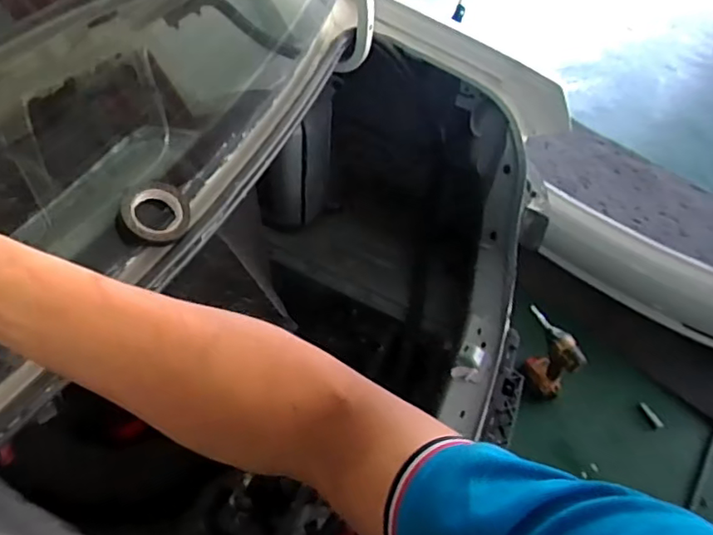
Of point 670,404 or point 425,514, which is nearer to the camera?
point 425,514

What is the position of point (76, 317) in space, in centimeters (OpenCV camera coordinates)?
(-14.7, 2.6, 30.3)

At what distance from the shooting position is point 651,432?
1.637 metres

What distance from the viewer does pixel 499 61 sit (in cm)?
103.4

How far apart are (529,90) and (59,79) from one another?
0.786 meters

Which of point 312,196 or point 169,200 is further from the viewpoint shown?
point 312,196

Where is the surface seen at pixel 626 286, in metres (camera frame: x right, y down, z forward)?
(0.769, 0.053, 1.647)

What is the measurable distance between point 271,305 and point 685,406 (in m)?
1.298

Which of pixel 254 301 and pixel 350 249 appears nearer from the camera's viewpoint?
pixel 254 301

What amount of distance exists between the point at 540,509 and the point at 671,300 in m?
1.504

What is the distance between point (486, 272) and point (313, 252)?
1.485 feet

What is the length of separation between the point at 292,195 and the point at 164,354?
1.039 m

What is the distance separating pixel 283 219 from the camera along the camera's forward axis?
138.5 centimetres

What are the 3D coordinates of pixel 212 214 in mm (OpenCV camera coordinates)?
(-161, -59, 643)

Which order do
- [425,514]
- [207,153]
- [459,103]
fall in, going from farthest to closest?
[459,103]
[207,153]
[425,514]

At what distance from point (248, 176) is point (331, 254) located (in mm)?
724

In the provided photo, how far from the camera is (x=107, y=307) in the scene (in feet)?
1.011

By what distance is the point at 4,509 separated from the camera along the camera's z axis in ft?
3.334

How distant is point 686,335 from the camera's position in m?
1.658

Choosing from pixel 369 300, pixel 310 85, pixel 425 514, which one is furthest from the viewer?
pixel 369 300

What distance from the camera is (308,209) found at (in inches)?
54.20

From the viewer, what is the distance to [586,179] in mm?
2476

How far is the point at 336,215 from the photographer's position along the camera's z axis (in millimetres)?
1390
